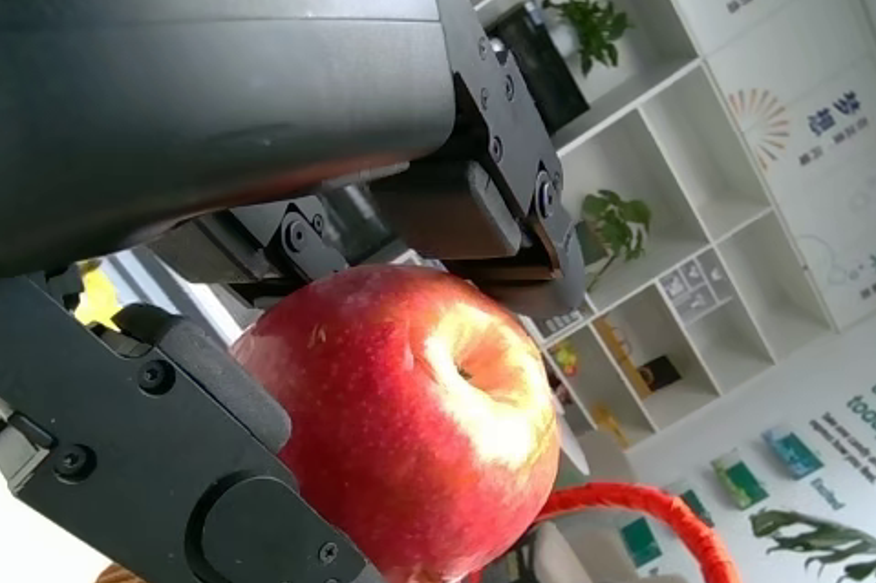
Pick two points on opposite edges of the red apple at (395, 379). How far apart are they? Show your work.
True span ≈ 6.4 cm
Endpoints: (335, 275), (498, 557)
Span in the image = √((498 − 335)² + (557 − 275)²) = 326 px
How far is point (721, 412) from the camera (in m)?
3.923
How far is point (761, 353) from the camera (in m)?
4.068
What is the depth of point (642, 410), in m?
4.141
